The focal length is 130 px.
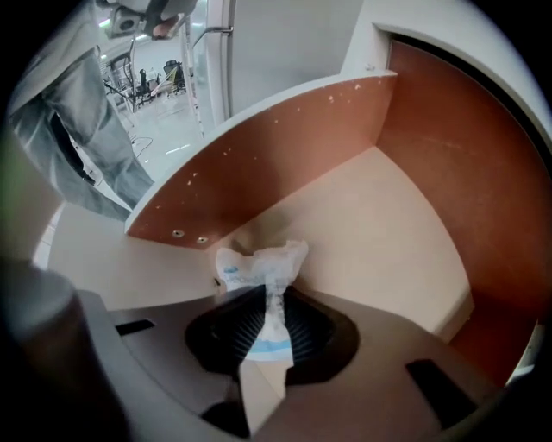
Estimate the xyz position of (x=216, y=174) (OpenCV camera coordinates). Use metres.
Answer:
(-0.043, -0.032, 0.082)

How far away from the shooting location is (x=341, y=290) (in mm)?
112

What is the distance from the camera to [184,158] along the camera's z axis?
0.213 feet

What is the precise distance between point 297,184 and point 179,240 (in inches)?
5.62

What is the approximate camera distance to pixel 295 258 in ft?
0.356

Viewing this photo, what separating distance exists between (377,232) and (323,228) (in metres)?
0.057

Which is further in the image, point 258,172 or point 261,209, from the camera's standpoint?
point 261,209

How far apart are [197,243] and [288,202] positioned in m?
0.122

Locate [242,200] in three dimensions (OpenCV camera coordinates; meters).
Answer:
(-0.034, -0.020, 0.120)

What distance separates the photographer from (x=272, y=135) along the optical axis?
0.076 m

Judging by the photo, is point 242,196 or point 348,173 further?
point 348,173

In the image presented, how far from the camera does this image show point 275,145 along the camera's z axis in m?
0.084

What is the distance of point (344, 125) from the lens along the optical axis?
9.1 centimetres

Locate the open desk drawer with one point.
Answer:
(405,224)

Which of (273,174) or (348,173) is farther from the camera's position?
(348,173)

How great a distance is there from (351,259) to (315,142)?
11.3cm

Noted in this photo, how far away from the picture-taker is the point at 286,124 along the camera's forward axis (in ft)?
0.239

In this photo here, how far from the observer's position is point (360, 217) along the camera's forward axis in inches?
4.85
